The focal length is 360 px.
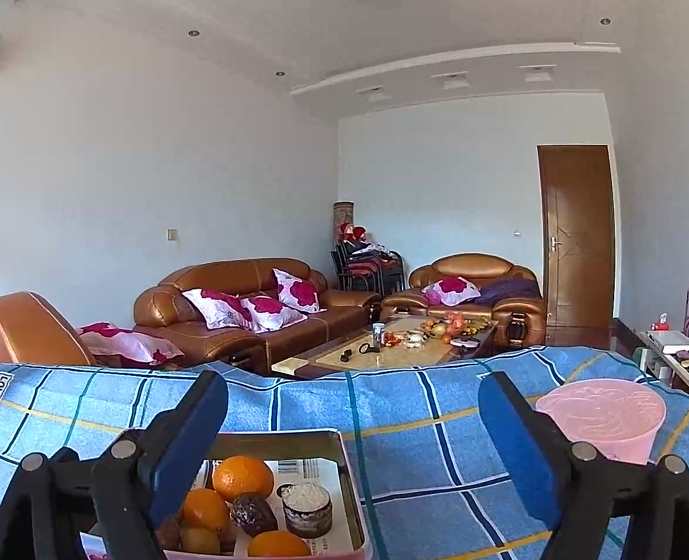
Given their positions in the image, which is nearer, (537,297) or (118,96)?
(118,96)

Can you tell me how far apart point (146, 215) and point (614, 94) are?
16.080ft

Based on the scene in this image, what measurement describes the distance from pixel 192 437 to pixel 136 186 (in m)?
2.814

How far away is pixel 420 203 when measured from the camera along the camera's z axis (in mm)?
4296

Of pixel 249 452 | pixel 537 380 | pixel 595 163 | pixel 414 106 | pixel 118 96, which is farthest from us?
pixel 414 106

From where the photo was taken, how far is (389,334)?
1920mm

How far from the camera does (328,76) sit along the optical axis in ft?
11.873

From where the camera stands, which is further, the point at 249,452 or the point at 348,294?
the point at 348,294

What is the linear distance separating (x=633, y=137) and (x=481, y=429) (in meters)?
3.985

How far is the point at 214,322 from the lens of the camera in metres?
2.148

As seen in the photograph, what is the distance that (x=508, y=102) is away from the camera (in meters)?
3.718

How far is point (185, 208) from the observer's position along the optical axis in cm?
274.3

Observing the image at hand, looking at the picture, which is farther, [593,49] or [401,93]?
[401,93]

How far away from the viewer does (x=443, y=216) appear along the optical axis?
4.175m

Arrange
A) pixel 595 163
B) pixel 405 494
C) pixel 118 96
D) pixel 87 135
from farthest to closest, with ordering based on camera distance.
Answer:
1. pixel 595 163
2. pixel 118 96
3. pixel 87 135
4. pixel 405 494

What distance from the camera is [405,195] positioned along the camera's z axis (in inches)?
172.24

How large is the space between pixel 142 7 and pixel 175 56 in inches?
24.28

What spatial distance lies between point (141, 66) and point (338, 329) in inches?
109.09

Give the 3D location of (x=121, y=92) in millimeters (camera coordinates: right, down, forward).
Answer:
(-1718, -1428, 2089)

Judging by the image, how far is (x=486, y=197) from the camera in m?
3.949

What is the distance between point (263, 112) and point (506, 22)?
104.38 inches

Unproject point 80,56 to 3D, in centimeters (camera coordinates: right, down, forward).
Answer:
(-194.4, -162.0, 170.5)

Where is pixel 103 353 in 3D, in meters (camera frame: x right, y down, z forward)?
(-0.976, 0.298, 1.196)
